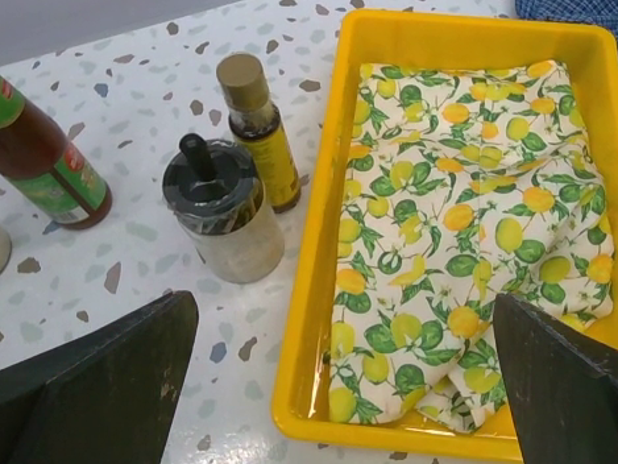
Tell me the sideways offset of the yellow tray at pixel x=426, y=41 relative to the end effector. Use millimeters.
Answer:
Right 62 mm
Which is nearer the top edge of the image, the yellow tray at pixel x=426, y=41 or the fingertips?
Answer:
The yellow tray at pixel x=426, y=41
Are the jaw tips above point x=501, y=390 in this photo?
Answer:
Yes
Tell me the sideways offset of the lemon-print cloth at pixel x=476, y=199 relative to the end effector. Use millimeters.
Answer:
Right 86 mm
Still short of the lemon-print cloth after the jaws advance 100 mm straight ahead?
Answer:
Yes
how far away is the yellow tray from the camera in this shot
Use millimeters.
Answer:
485 mm
